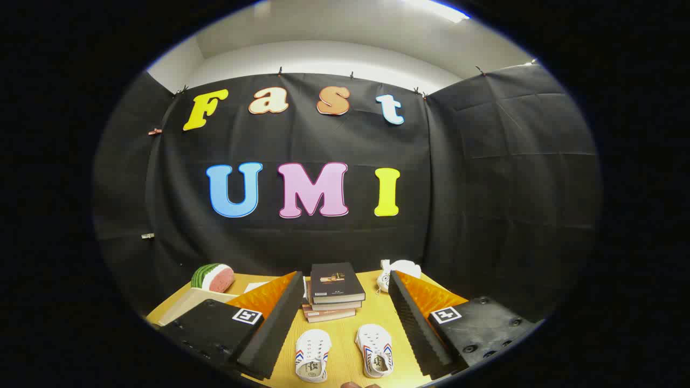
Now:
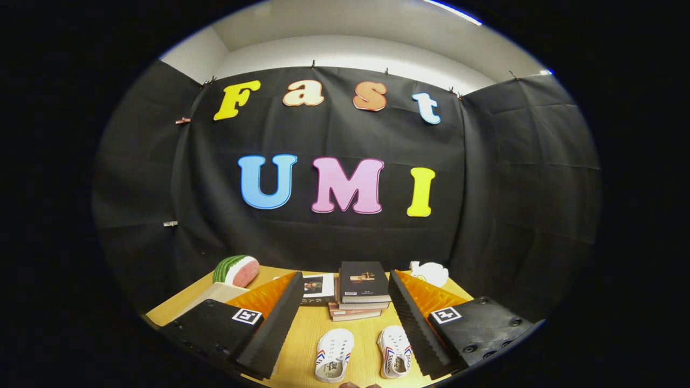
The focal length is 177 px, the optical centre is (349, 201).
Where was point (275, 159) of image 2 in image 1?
[241, 168]
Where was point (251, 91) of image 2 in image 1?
[219, 100]
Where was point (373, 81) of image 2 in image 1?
[337, 85]
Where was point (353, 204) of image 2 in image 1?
[320, 208]
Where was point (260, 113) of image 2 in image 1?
[227, 122]
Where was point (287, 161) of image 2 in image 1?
[252, 169]
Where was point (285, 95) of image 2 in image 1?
[251, 103]
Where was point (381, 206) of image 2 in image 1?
[348, 208]
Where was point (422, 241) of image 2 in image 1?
[391, 239]
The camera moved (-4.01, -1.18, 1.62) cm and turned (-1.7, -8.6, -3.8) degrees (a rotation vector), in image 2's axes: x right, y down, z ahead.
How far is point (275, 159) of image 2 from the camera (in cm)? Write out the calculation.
Same point in image 1: (241, 168)
Lens distortion: too large to triangulate
Depth by eye ~ 87.2 cm
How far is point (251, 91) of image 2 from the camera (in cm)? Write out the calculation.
Same point in image 1: (219, 100)
Lens distortion: too large to triangulate
Depth by eye ~ 80.9 cm
